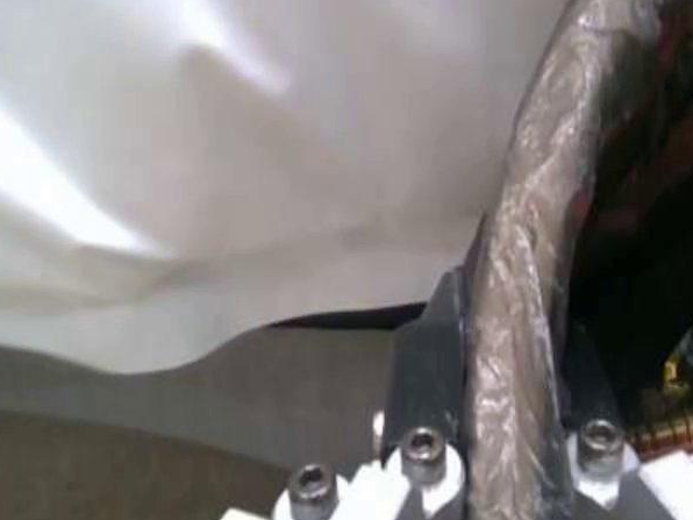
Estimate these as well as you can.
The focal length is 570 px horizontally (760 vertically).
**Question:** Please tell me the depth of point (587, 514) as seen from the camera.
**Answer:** I'd estimate 0.090 meters.

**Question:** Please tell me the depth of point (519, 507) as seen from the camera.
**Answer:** I'd estimate 0.090 meters.

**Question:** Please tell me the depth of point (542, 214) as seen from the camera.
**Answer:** I'd estimate 0.108 meters.

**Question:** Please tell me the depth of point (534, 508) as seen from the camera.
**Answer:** I'd estimate 0.090 meters.

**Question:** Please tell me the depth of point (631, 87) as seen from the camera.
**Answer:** I'd estimate 0.125 meters.

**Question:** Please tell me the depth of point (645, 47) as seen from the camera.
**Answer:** I'd estimate 0.124 meters.

